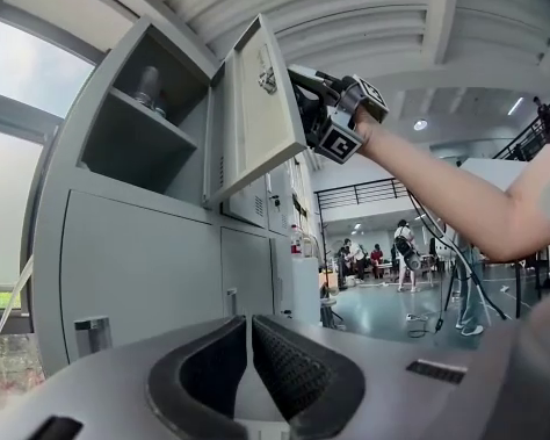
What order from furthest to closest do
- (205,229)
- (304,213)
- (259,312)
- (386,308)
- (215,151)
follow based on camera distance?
(304,213) → (386,308) → (259,312) → (215,151) → (205,229)

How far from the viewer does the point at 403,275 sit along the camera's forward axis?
12.397ft

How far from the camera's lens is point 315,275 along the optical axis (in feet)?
3.98

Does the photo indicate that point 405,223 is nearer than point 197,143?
No

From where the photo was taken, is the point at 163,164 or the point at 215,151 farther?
the point at 163,164

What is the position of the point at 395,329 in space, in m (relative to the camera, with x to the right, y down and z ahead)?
(1.622, 1.368, 1.879)

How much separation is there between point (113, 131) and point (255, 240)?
48.8 centimetres

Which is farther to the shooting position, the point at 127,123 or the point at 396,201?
the point at 396,201

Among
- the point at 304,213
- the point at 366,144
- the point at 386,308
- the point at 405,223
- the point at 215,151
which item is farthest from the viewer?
the point at 304,213

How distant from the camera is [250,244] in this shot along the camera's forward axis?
0.50 metres

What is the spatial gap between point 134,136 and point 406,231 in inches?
186.46

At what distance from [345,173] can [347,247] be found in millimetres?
2697

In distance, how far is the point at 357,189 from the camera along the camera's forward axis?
6.00 metres

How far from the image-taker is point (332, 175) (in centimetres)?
634.5

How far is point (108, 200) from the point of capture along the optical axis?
162 mm

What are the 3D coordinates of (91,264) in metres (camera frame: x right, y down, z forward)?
(-0.206, 0.048, 0.129)

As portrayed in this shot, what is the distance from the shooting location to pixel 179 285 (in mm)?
248

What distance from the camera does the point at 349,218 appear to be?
567.1 centimetres

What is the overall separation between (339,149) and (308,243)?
1.08 metres

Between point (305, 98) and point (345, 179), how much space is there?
654.6cm

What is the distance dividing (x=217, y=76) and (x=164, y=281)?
0.57 metres

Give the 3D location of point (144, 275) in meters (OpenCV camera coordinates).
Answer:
(-0.179, 0.077, 0.194)

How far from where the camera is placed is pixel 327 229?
19.365 ft
